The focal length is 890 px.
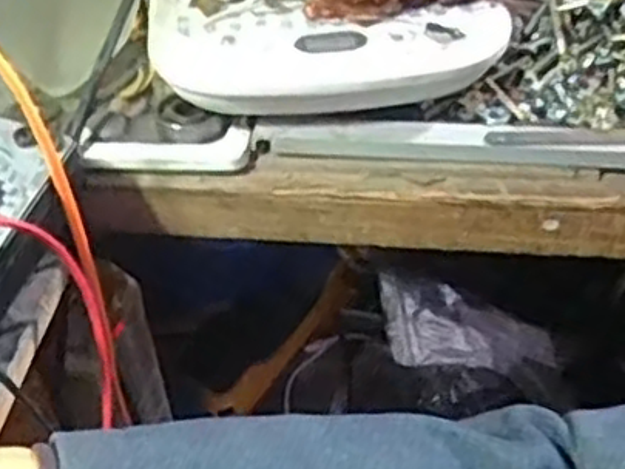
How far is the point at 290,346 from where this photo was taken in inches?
29.46

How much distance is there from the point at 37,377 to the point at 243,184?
0.152m

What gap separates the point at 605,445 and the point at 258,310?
1.630ft

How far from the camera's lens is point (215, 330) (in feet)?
2.633

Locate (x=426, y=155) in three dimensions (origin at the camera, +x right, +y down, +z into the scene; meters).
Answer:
(0.050, -0.035, 0.420)

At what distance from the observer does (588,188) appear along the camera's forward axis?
1.341 ft

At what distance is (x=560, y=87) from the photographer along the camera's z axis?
0.436 meters

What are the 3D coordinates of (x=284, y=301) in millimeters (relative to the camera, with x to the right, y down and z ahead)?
(-26, 61, 799)

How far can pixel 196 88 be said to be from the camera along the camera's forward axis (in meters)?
0.414

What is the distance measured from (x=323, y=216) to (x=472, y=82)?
0.091 m

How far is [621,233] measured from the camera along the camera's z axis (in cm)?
41.1

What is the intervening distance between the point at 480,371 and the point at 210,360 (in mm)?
254

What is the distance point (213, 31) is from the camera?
17.15 inches

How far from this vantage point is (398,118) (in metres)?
0.429

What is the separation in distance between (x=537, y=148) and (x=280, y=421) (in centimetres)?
17.6

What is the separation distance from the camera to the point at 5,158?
15.03 inches

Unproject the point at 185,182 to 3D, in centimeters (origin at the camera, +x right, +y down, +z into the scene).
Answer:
(-6.1, -2.4, 42.3)

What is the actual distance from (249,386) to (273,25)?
15.00 inches
